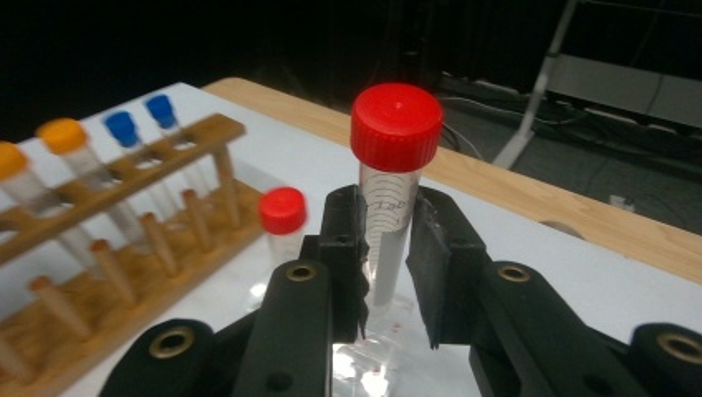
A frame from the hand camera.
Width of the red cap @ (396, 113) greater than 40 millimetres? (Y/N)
N

